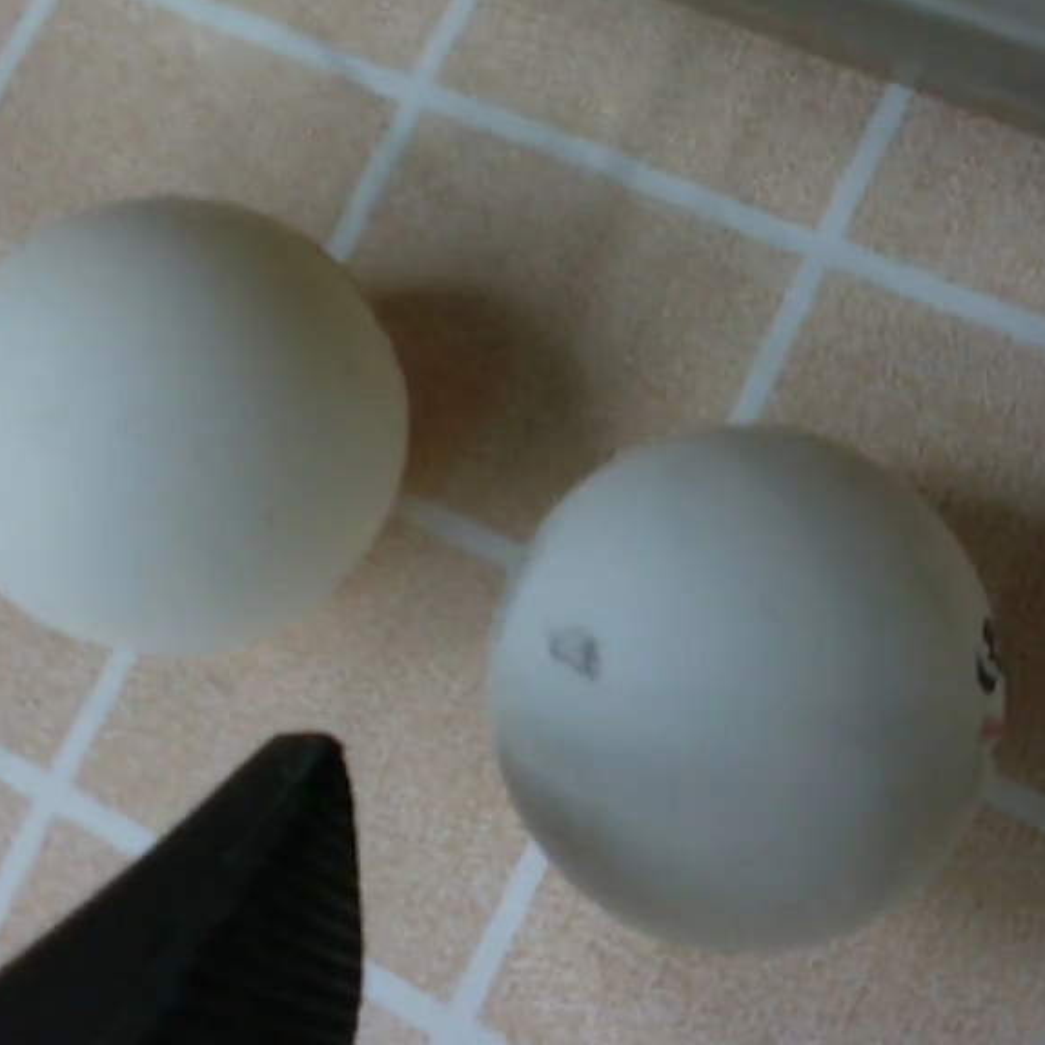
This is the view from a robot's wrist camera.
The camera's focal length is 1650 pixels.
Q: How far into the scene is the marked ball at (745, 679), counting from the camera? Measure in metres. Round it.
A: Depth: 0.11 metres.
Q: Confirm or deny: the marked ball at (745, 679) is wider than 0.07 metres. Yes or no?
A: No
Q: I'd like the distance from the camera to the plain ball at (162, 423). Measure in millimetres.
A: It's roughly 130 millimetres from the lens.
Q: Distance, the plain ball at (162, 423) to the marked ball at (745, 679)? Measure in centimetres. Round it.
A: About 5 centimetres.
